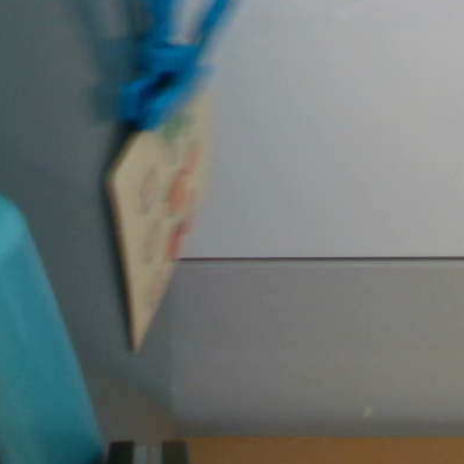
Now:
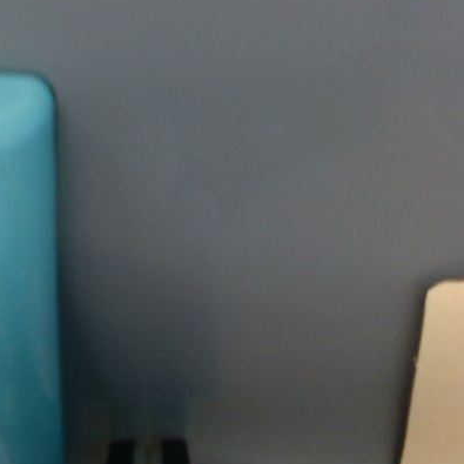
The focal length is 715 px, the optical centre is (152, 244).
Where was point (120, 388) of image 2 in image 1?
out of view
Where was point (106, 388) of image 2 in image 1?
out of view
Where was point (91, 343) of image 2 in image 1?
out of view
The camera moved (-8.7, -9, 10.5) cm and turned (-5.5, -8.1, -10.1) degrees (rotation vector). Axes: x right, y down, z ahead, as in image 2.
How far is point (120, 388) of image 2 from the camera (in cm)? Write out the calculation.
Same point in image 1: out of view, so can't triangulate
Depth ≈ 14.2 cm
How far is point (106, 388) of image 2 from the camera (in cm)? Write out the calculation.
Same point in image 1: out of view, so can't triangulate
Depth ≈ 14.2 cm
